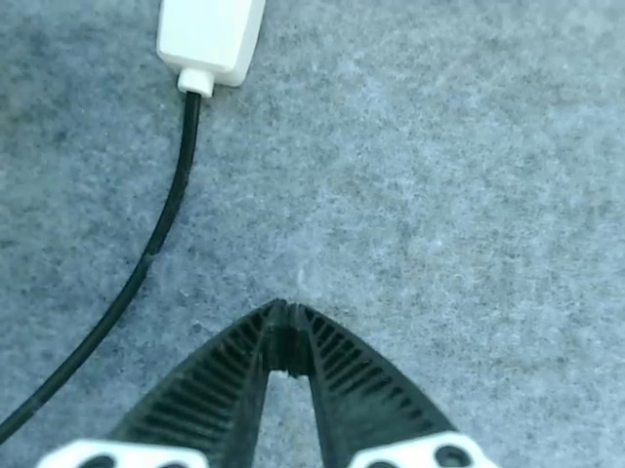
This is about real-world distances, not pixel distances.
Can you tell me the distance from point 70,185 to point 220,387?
0.104 m

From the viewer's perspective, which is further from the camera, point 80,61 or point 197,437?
point 80,61

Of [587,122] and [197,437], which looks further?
[587,122]

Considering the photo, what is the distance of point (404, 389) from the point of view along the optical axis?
0.302 ft

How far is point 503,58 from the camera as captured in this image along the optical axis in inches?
6.49

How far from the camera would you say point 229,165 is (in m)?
0.156

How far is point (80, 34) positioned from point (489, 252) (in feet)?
0.553

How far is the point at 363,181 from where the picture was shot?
0.156m

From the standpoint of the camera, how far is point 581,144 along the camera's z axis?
16.0 centimetres

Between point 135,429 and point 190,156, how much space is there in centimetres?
9.8

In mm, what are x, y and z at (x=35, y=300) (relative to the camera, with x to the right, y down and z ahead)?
(-97, 22, 149)

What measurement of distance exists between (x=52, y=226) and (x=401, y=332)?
0.126m

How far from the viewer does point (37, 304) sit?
14.8 cm

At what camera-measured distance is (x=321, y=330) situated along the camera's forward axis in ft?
0.376

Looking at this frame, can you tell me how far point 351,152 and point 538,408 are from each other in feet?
0.352

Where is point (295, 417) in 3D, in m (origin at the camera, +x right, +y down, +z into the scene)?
(-0.009, 0.060, 0.145)

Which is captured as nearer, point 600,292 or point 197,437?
point 197,437

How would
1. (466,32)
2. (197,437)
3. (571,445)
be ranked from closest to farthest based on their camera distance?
(197,437) → (571,445) → (466,32)

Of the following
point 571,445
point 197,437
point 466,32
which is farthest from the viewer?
point 466,32

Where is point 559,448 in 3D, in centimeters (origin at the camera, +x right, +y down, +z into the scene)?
(7.8, 7.0, 14.5)

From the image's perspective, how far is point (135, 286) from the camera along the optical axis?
0.147 meters

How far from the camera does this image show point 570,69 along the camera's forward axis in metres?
0.165

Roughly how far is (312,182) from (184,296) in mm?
59
